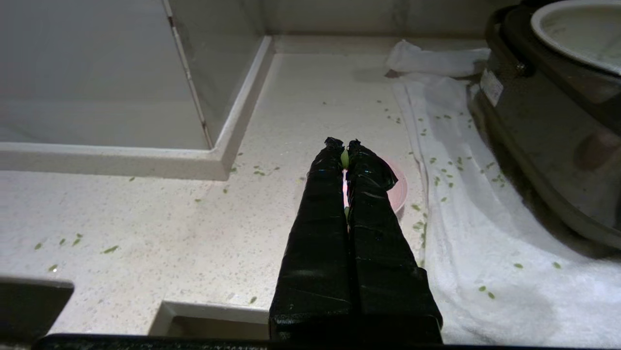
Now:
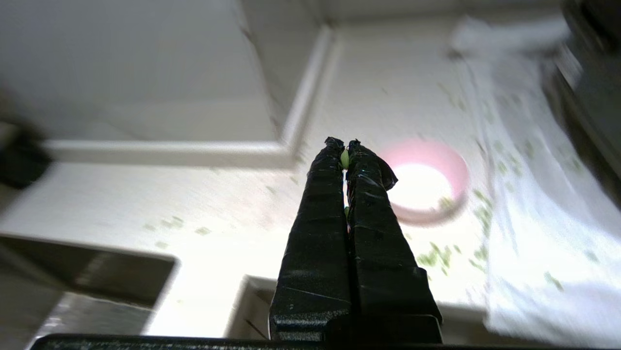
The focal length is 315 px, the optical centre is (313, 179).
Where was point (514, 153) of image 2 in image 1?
[447, 168]
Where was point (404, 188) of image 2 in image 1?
hidden
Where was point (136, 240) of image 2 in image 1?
[19, 263]
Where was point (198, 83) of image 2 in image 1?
[113, 76]
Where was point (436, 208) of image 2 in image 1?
hidden
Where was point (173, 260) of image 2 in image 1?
[71, 287]
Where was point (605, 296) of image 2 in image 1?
[532, 305]
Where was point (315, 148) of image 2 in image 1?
[250, 156]
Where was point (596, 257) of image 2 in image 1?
[523, 269]
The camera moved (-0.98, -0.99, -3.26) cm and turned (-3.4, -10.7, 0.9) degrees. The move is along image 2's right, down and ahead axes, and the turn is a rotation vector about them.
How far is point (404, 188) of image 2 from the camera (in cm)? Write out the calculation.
Match in image 1: hidden, so can't triangulate
Depth by eye ≈ 44.1 cm
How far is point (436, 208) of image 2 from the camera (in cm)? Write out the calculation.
Match in image 1: hidden, so can't triangulate
Depth by eye ≈ 41.2 cm
